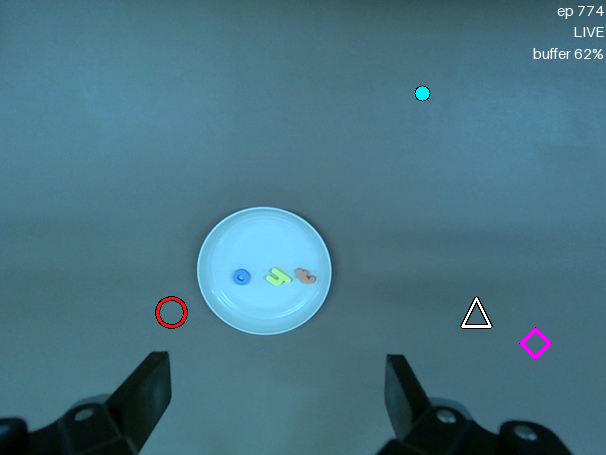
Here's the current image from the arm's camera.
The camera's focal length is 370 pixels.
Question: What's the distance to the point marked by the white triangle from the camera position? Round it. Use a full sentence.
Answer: The distance from the camera to the point marked by the white triangle is 59 cm.

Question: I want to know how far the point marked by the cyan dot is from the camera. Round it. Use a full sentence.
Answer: The point marked by the cyan dot appears at a camera distance of 52 cm.

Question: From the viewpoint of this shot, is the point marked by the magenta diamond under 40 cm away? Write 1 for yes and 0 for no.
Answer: 0

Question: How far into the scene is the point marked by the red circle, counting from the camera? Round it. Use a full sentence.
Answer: In this image, the depth of the point marked by the red circle is roughly 58 cm.

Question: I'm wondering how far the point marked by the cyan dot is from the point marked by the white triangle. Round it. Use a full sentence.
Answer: The point marked by the white triangle and the point marked by the cyan dot sit about 35 cm from each other.

